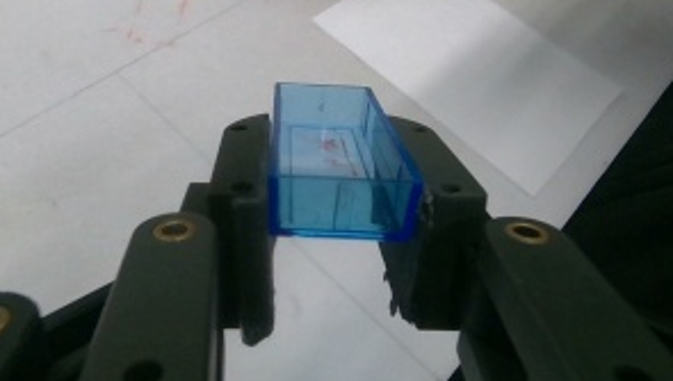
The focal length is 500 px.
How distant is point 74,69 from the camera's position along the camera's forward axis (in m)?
0.225

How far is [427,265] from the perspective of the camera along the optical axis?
8.9 cm

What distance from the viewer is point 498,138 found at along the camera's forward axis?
0.259 meters

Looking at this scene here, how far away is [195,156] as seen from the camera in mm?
216

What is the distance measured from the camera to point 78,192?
0.638 ft

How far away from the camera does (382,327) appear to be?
195 millimetres

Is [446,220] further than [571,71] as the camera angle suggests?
No

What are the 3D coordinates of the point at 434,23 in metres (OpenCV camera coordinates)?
(0.056, -0.096, 0.295)

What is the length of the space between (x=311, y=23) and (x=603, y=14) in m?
0.192

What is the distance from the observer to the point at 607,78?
0.301 metres

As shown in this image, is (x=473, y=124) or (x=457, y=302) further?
(x=473, y=124)

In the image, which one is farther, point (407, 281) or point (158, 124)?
point (158, 124)

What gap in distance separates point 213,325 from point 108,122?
184mm

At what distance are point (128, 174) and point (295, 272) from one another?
0.270 feet

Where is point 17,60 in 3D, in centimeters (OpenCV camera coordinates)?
(-15.0, -6.2, 22.1)

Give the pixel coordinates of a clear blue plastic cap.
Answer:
[336,165]

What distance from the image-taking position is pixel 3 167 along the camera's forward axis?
19.3 cm

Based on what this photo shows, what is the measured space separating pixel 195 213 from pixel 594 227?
22.0cm
